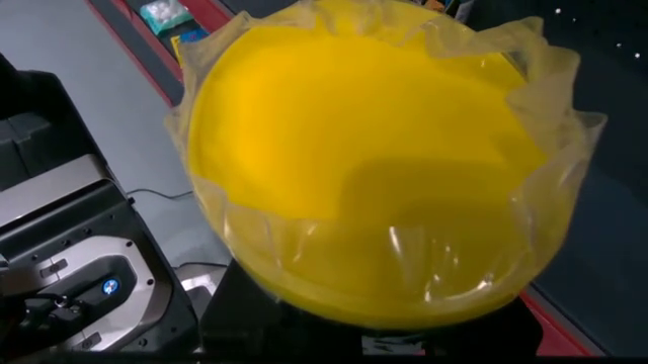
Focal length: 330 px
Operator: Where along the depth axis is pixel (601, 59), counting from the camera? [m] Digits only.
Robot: 0.348
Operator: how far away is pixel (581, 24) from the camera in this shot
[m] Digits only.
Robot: 0.348
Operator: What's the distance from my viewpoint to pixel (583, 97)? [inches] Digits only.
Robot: 13.4
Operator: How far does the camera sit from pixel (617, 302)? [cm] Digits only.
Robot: 24.5
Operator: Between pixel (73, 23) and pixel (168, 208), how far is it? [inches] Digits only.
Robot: 46.2
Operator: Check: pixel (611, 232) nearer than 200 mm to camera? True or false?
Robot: false
